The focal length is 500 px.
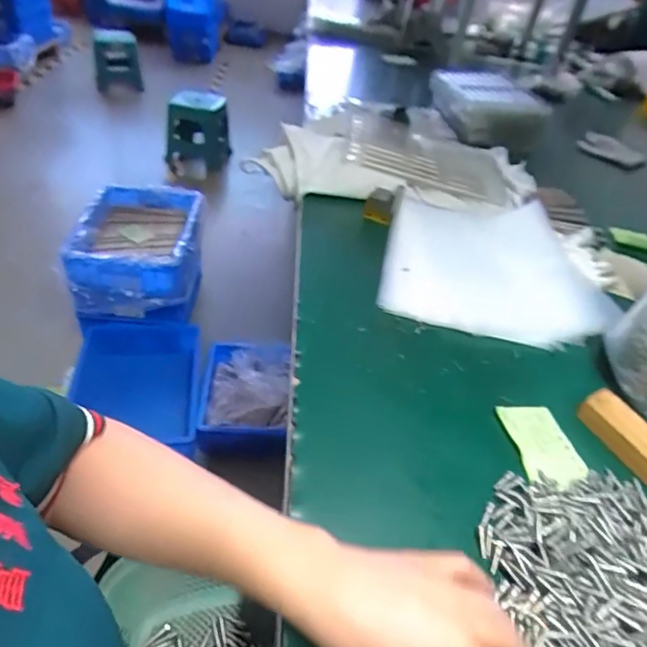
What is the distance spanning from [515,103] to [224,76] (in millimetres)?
1701

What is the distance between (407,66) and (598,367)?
0.969m

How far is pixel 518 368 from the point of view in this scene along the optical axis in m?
0.546

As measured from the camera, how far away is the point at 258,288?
2.026 metres

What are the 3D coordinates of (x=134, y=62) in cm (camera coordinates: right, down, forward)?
(-79.6, -110.1, 210.5)

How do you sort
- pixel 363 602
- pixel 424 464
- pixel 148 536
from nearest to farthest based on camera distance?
pixel 363 602, pixel 148 536, pixel 424 464

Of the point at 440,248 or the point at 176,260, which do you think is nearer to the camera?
the point at 440,248

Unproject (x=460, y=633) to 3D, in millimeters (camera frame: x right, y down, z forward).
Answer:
(75, 169, 272)

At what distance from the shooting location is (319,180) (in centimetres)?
74.4

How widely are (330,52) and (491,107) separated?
20.48 inches

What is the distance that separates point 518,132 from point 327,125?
34.7 cm

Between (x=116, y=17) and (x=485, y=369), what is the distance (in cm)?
256.1

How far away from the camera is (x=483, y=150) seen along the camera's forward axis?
915 mm

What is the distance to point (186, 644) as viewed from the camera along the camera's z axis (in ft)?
1.389

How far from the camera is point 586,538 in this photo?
38.1 centimetres

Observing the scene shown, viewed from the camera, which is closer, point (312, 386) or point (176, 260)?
point (312, 386)

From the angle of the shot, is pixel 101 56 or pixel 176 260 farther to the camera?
pixel 101 56

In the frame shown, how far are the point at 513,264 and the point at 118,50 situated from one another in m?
2.027

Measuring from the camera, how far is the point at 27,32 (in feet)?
6.539

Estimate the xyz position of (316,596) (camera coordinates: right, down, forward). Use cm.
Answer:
(-0.4, 14.7, 26.9)

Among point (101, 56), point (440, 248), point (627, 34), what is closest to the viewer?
point (440, 248)

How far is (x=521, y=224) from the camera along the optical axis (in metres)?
0.729

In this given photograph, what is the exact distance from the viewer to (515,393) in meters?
0.519
